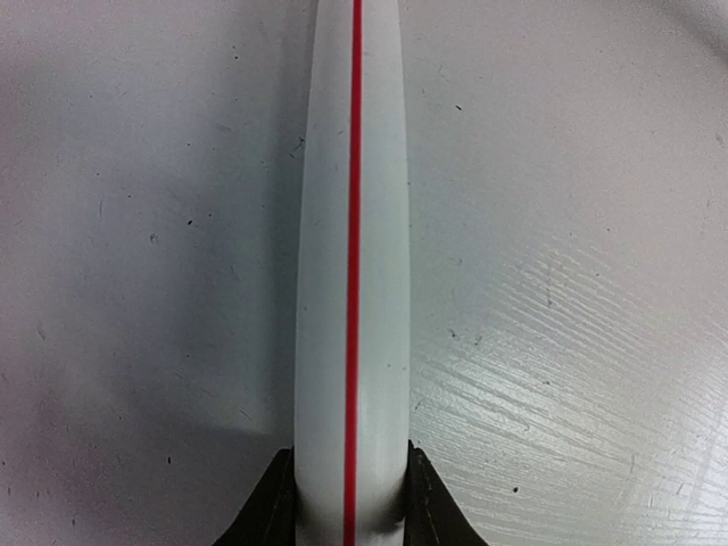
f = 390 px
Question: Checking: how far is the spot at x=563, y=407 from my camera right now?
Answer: I'd estimate 9.8 cm.

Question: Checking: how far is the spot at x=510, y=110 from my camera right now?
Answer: I'd estimate 11.7 cm.

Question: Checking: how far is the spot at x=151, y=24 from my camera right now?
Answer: I'd estimate 12.6 cm.

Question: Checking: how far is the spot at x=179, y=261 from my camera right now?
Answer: I'd estimate 10.6 cm.

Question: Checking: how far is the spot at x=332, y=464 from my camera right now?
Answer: I'd estimate 8.0 cm.

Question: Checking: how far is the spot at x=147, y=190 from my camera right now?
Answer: I'd estimate 11.1 cm.

